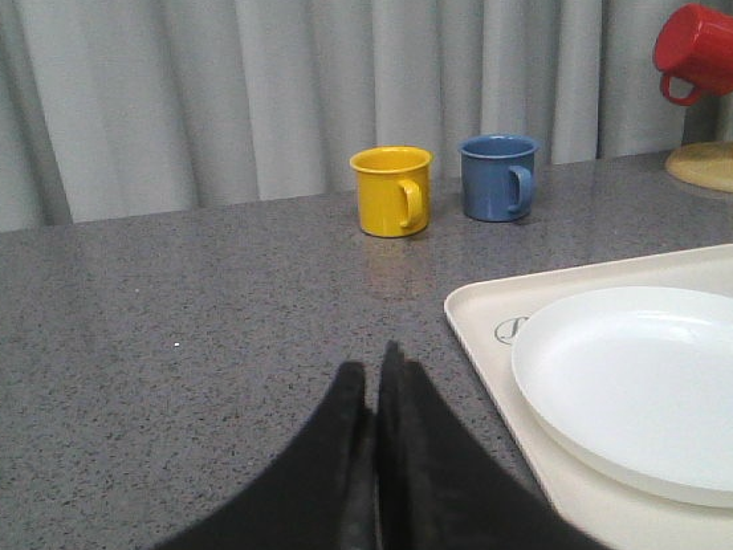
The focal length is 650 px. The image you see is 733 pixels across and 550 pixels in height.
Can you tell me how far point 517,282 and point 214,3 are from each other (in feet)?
1.380

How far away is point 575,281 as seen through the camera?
496 mm

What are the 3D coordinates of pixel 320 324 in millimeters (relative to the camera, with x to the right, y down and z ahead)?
(-34, 36, 480)

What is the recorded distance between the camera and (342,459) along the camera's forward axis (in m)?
0.083

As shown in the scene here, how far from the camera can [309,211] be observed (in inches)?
27.50

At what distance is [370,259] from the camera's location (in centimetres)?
57.7

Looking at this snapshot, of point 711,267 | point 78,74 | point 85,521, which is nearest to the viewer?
point 85,521

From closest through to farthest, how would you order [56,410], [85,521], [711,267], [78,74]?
[85,521] < [56,410] < [711,267] < [78,74]

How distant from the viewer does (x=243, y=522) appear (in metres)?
0.068

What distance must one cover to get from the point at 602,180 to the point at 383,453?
0.672 meters

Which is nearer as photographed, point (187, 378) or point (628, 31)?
point (187, 378)

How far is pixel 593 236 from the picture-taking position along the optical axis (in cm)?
58.5

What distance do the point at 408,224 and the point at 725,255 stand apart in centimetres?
26.4

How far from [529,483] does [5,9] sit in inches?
25.23

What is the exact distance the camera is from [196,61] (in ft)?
2.228

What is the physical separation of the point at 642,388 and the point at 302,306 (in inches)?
9.83

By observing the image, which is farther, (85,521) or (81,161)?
(81,161)

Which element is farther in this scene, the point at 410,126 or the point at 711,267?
the point at 410,126

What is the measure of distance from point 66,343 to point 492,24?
520mm

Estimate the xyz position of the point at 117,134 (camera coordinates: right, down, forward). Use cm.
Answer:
(-25.8, -14.6, 68.1)

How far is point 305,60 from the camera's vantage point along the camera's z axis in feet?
2.232

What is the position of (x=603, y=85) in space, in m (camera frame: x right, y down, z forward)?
(0.281, -0.224, 0.760)

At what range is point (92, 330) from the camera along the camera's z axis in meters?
0.498
